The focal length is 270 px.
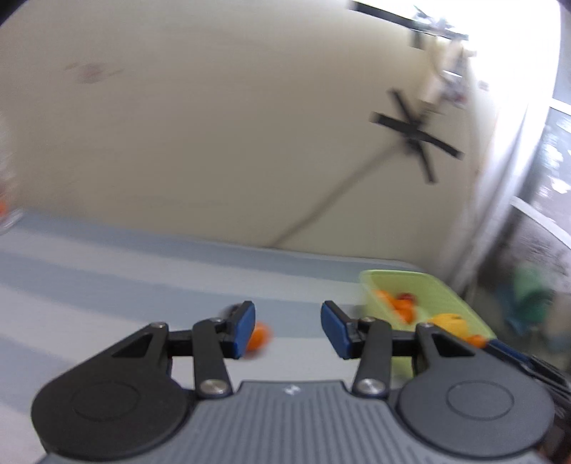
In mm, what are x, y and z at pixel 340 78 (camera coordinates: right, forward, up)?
(68, 319, 236)

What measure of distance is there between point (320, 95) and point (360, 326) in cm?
33.0

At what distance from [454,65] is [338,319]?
43.4 cm

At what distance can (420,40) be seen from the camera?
30.0cm

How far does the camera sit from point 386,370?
6.6 cm

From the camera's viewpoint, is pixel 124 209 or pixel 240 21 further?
pixel 124 209

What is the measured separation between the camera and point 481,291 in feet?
1.698

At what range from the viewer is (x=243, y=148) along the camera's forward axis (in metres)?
0.342

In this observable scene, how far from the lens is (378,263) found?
0.510 m

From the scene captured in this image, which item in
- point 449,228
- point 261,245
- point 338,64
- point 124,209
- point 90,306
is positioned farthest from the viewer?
point 449,228

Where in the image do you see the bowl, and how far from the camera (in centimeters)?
[389,274], 35.6 centimeters

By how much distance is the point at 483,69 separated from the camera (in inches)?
13.66

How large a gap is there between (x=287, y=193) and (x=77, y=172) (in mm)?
323

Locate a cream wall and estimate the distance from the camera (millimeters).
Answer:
(214,125), 313 millimeters

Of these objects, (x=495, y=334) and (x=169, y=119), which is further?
(x=495, y=334)

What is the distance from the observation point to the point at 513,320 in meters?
0.421

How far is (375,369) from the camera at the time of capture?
66 mm

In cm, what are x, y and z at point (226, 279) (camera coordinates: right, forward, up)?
(-8.0, 31.9, -4.2)

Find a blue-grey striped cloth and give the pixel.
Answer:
(107,271)

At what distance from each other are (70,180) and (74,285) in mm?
179
